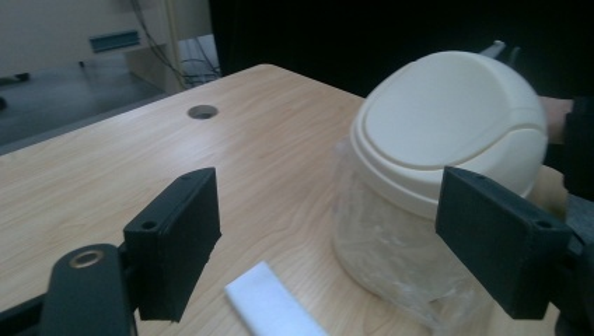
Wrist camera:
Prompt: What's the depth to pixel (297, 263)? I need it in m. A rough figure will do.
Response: Pixel (297, 263) sits about 0.29 m away.

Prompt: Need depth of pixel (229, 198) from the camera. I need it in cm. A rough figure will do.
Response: 35 cm from the camera.

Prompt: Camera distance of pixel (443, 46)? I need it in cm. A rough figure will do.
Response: Pixel (443, 46) sits about 102 cm away.

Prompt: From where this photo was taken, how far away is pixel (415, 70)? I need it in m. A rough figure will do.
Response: It's 0.22 m away.

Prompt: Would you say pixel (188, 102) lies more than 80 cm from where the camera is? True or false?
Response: false

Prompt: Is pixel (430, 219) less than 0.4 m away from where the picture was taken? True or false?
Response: true

